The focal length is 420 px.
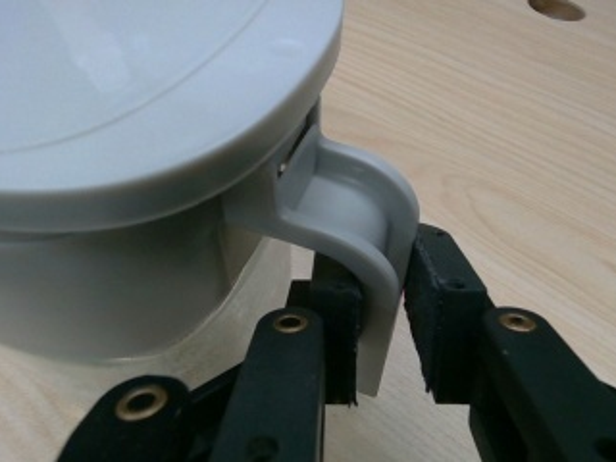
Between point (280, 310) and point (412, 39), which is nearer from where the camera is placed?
point (280, 310)

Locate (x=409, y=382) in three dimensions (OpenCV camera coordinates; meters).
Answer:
(0.035, 0.053, 0.143)

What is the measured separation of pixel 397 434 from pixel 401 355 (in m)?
0.027

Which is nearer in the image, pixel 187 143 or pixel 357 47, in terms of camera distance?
pixel 187 143

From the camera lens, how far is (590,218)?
0.192 metres

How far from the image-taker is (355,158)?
8.8cm

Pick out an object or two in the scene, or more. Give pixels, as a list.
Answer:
- lid [118,79]

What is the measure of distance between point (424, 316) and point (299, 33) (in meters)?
0.057

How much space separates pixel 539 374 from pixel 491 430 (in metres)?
0.017

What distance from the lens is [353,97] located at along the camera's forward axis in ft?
0.811

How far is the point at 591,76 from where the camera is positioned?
273 mm

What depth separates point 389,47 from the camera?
285mm

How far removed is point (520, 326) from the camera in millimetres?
68

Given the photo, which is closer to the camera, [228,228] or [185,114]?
[185,114]

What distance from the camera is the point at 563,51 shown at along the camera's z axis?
29.3 centimetres

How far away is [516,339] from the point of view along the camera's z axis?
0.064m

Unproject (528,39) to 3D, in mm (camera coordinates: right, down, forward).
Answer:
(167, -145, 301)

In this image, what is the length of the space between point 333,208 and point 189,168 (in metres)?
0.039
